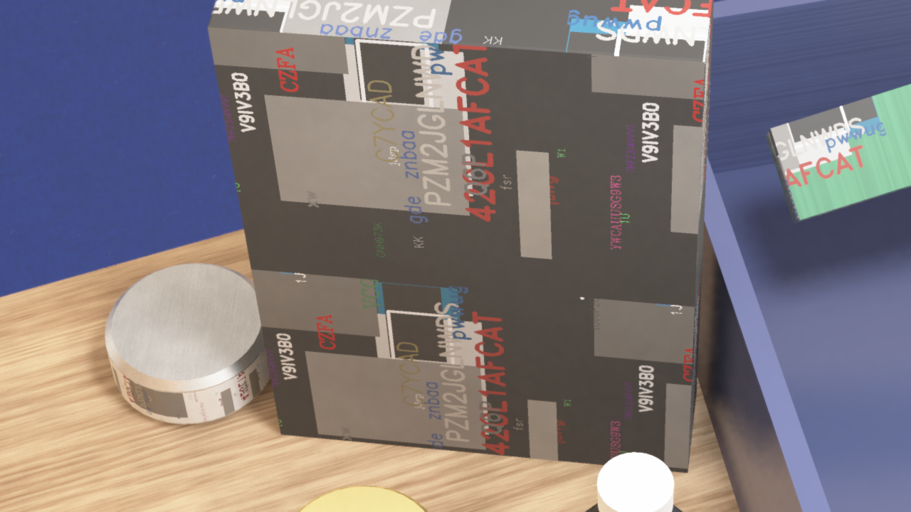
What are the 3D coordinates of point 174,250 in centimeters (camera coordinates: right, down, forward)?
(-15.2, -0.3, 126.1)

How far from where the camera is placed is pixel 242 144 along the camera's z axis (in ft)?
3.33

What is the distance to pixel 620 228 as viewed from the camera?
101.7 centimetres

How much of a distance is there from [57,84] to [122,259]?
11.55 inches

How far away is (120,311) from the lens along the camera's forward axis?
1.19 metres

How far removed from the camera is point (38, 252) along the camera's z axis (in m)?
2.54

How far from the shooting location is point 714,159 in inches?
49.84

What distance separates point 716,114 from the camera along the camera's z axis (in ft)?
4.07

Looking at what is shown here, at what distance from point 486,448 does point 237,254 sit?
193mm

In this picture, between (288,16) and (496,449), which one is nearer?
(288,16)

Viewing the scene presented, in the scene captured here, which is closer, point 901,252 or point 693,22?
point 693,22

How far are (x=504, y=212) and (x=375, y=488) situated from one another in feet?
0.44

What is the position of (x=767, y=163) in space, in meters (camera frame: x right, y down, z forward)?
(0.171, -0.051, 1.276)

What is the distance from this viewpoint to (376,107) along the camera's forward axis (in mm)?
983

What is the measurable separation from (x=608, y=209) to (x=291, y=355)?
0.647ft

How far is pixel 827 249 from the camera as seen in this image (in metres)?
1.23

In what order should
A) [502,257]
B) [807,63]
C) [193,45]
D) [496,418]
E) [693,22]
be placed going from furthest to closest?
1. [193,45]
2. [807,63]
3. [496,418]
4. [502,257]
5. [693,22]
